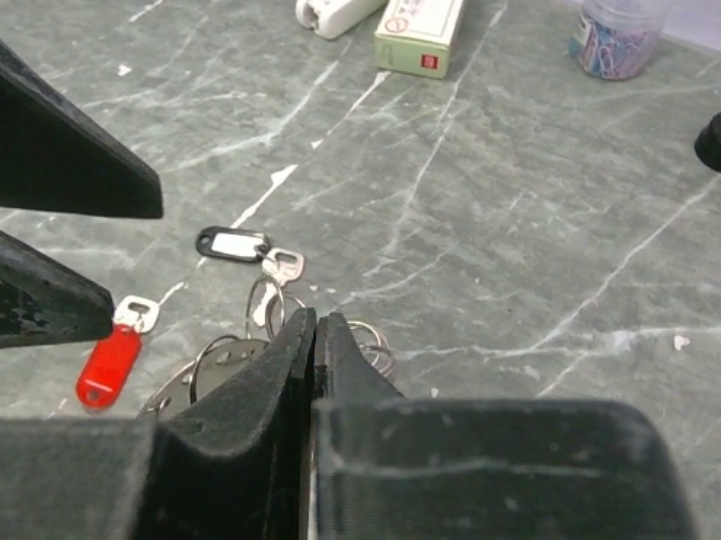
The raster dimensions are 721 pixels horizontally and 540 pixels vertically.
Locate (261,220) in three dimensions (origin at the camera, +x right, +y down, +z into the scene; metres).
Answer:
(-0.065, -0.032, 0.370)

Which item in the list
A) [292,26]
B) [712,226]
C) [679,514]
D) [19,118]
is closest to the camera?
[679,514]

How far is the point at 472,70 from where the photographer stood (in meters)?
0.44

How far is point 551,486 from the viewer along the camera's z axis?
32 millimetres

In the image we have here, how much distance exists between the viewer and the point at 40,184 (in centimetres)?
14.9

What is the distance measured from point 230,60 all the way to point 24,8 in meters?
0.22

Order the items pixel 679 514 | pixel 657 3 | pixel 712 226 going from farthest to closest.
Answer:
pixel 657 3
pixel 712 226
pixel 679 514

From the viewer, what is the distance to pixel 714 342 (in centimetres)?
32.3

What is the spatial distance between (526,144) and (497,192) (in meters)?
0.05

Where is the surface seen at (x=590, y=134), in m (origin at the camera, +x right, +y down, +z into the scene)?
(0.162, -0.096, 0.405)

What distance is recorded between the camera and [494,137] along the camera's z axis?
15.94 inches

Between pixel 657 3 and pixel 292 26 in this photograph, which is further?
pixel 292 26

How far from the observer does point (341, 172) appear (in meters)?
0.39

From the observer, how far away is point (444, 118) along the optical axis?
1.362 ft

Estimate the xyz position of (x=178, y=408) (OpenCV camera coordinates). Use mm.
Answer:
(-98, 74, 305)

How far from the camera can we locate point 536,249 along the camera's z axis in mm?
356

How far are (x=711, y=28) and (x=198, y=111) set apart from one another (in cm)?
41.2

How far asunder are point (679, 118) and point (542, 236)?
0.15 m

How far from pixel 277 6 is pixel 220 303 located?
0.29 m

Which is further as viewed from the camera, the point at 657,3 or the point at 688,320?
the point at 657,3

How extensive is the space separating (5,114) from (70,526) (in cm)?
13.8

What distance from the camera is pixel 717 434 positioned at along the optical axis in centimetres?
29.7

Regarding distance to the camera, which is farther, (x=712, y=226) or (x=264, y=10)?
(x=264, y=10)
